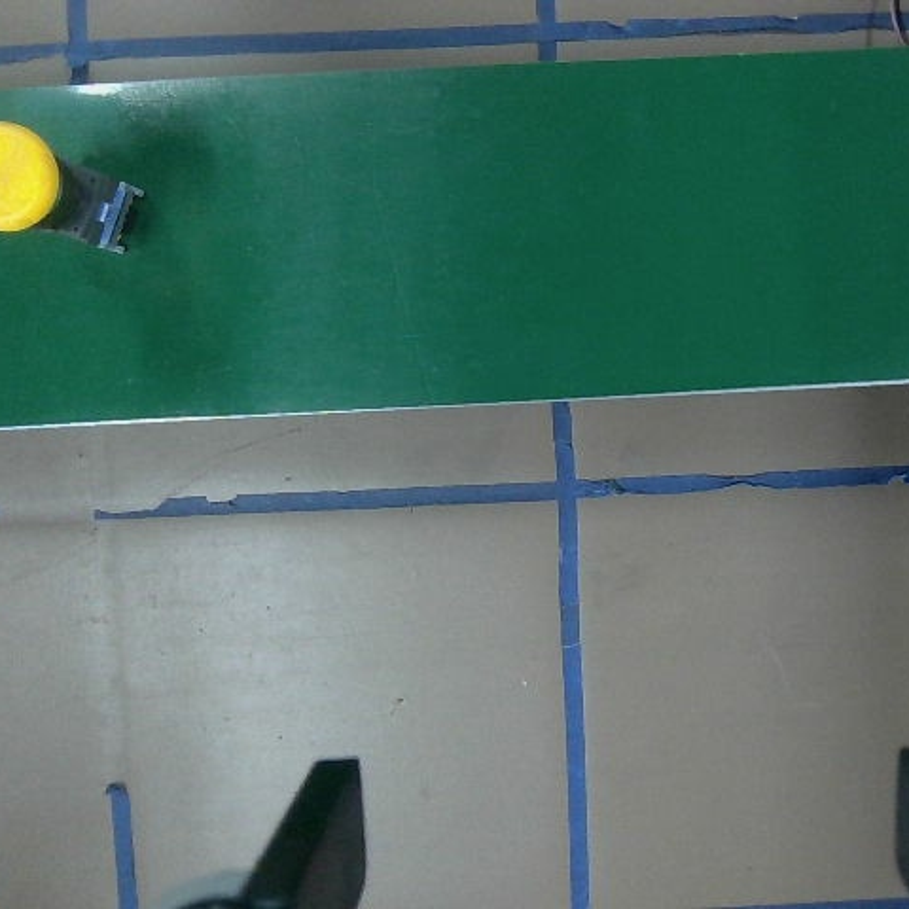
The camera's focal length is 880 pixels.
- Wrist image vertical direction from the gripper's centerline for the yellow button: up
- forward distance from the fingertips along the approach axis to the yellow button: 18.7 cm
- TCP lateral offset to the yellow button: 22.1 cm left
